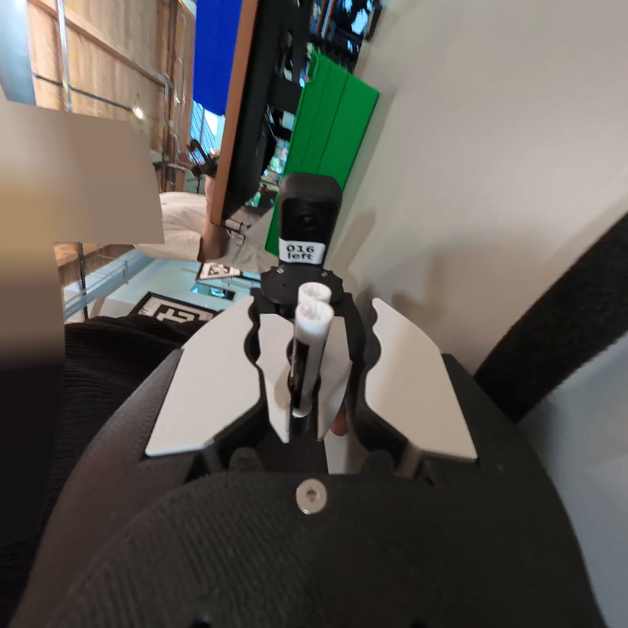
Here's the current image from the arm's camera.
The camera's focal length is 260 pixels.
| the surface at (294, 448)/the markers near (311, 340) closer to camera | the markers near (311, 340) |
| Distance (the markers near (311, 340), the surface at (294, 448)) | 197 mm |
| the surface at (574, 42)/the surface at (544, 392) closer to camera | the surface at (544, 392) |
